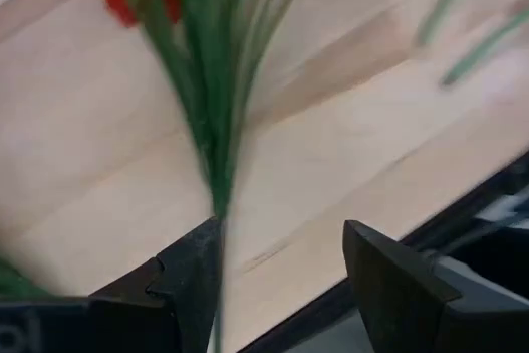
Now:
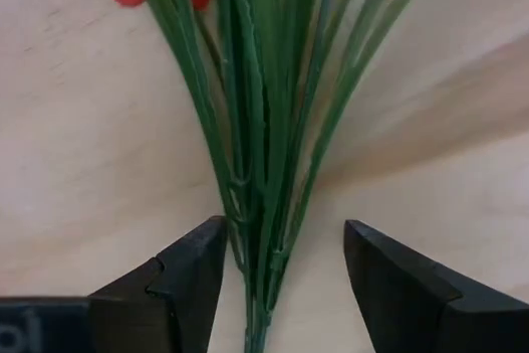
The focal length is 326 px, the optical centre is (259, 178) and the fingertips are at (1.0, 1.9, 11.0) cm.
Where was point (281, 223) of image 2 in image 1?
[227, 145]
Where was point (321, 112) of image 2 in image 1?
[242, 83]
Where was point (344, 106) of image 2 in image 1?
[253, 80]
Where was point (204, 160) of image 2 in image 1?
[174, 118]
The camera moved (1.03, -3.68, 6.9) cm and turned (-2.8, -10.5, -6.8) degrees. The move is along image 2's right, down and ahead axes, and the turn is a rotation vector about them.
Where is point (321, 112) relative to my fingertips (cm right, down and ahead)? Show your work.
In image 1: (242, 83)
Lens distortion: small
With the camera's turn undone = (242, 83) rotated by (2.8, 10.5, 6.8) degrees = (315, 67)
Parallax in y = 67 - 112 = -45 px
Pixels from centre = 67 - 178 = -111 px
Depth = (focal length · move down - pixels from centre · move ahead) / parallax = (326 · (-3.68) - (-111) · 6.9) / (-45) = (-1199.68 - (-765.9)) / (-45) = -433.78 / (-45) = 9.6 cm
Right of the camera = (x - centre x) · depth / focal length = (321 - 259) · 9.6 / 326 = 1.8 cm
Down from the camera = (y - centre y) · depth / focal length = (112 - 178) · 9.6 / 326 = -1.9 cm
From the fingertips = (right, down, depth) - fingertips = (1.8, -1.9, 9.6) - (1.0, 1.9, 11.0) = (0.8, -3.8, -1.4) cm
Would the fingertips close on that exact spot? no
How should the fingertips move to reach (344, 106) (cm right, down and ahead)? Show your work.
In image 1: (253, 80)
Lens distortion: small
With the camera's turn undone = (253, 80) rotated by (2.8, 10.5, 6.8) degrees = (327, 64)
Parallax in y = 64 - 106 = -42 px
Pixels from centre = 64 - 178 = -114 px
Depth = (focal length · move down - pixels from centre · move ahead) / parallax = (326 · (-3.68) - (-114) · 6.9) / (-42) = (-1199.68 - (-786.6)) / (-42) = -413.08 / (-42) = 9.8 cm
Right of the camera = (x - centre x) · depth / focal length = (344 - 259) · 9.8 / 326 = 2.6 cm
Down from the camera = (y - centre y) · depth / focal length = (106 - 178) · 9.8 / 326 = -2.2 cm
From the fingertips = (right, down, depth) - fingertips = (2.6, -2.2, 9.8) - (1.0, 1.9, 11.0) = (1.6, -4.1, -1.2) cm
Would the fingertips close on that exact spot? no
